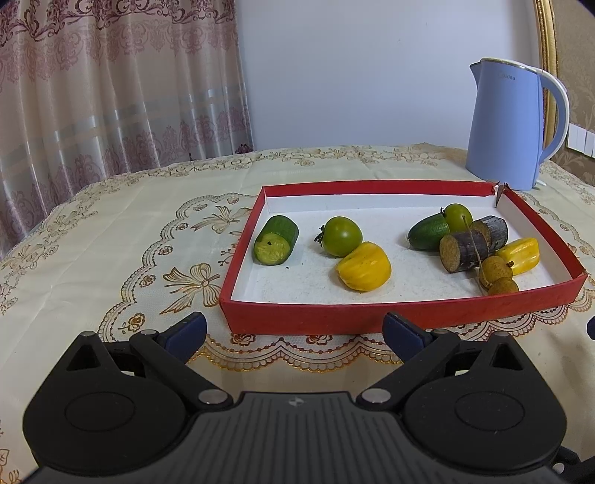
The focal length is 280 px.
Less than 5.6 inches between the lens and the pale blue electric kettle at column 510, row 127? No.
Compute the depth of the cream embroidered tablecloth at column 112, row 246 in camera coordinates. 302 millimeters.
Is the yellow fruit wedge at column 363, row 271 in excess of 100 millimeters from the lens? Yes.
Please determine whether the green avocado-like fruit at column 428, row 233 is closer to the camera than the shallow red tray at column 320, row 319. No.
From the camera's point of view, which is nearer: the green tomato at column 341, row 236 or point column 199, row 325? Point column 199, row 325.
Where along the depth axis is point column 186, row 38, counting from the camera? 822 millimeters.
